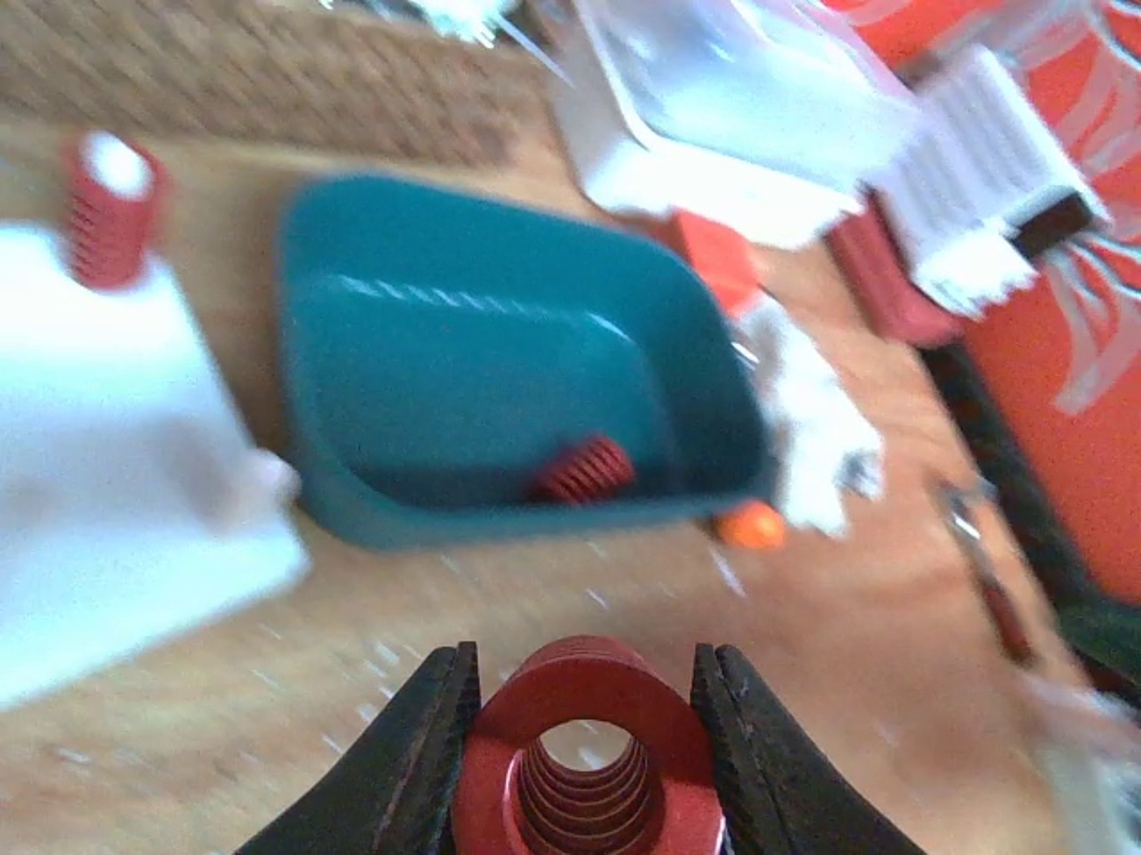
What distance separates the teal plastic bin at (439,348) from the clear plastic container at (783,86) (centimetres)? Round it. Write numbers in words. Twenty-nine centimetres.
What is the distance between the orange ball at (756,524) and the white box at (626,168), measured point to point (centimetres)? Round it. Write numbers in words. Twenty-five centimetres.
